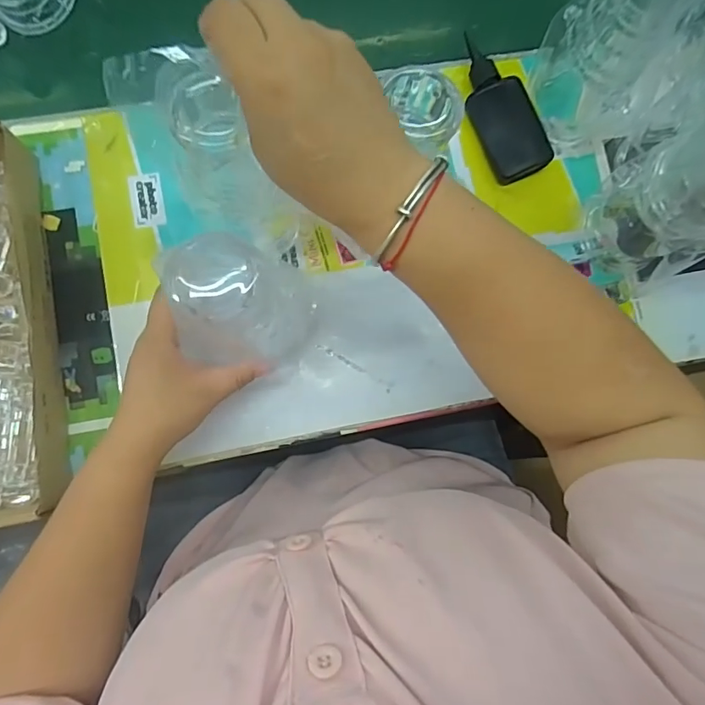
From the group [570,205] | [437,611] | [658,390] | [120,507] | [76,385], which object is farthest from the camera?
[570,205]

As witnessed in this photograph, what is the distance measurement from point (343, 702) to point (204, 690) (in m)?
0.061

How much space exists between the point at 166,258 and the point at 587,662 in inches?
14.93

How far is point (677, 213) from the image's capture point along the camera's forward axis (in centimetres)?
35.4

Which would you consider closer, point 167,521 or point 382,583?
point 382,583

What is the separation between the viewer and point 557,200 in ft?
1.546

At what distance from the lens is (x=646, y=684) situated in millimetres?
181

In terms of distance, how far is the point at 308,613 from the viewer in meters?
0.231

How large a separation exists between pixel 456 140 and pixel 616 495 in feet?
1.182

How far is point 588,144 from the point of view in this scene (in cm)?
47.3

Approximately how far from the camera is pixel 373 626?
0.734 ft

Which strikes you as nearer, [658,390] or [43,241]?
[658,390]

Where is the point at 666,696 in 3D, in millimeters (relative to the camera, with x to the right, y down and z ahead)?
(115, 126, 176)

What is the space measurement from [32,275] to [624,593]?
1.483ft

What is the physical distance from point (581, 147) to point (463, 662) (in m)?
0.467

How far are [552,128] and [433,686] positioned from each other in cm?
47.1

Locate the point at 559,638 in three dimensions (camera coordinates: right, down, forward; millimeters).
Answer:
(87, 121, 202)

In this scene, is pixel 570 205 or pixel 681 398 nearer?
pixel 681 398

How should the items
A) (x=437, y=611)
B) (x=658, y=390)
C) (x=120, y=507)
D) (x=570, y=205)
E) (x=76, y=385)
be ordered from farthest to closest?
(x=570, y=205)
(x=76, y=385)
(x=120, y=507)
(x=658, y=390)
(x=437, y=611)

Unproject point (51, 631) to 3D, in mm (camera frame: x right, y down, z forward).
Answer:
(-186, 173, 297)

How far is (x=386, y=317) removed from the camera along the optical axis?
17.20 inches

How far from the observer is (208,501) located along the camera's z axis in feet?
1.682

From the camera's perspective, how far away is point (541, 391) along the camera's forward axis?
0.933 ft
